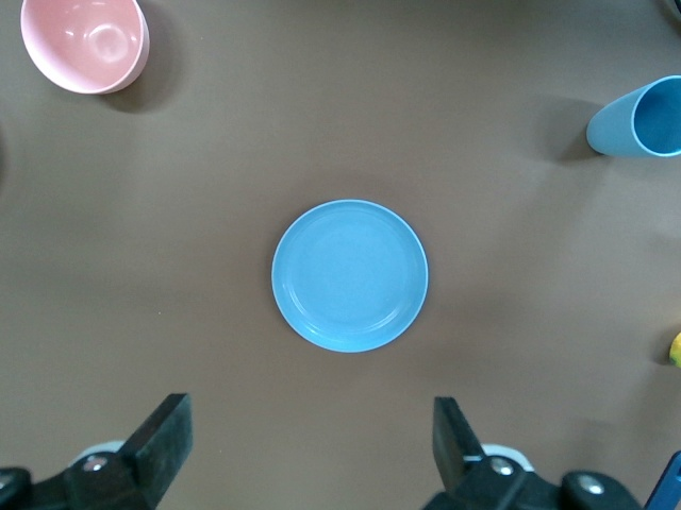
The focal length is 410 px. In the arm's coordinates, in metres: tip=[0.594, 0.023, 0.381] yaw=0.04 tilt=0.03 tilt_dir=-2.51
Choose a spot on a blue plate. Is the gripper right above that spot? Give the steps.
Blue plate: at (351, 265)
Going straight down, the gripper lands at: (339, 263)
Error right in the image: about 0.016 m
Error up in the image: about -0.002 m
Image right, in the arm's axes = (cos(yaw), sin(yaw)) = (cos(0.04), sin(0.04)) = (0.999, 0.040)
Image up, in the arm's axes = (-sin(yaw), cos(yaw)) = (-0.040, 0.999)
Move = error right * image right + error up * image up = 0.016 * (0.999, 0.040) + (-0.002) * (-0.040, 0.999) = (0.016, -0.001) m
Target = tip + move = (0.594, 0.023) + (0.016, -0.001) = (0.610, 0.022) m
Distance to move = sqrt(0.016^2 + (-0.001)^2) = 0.016 m
Lined up (within 0.02 m)? 0.016 < 0.02, so yes
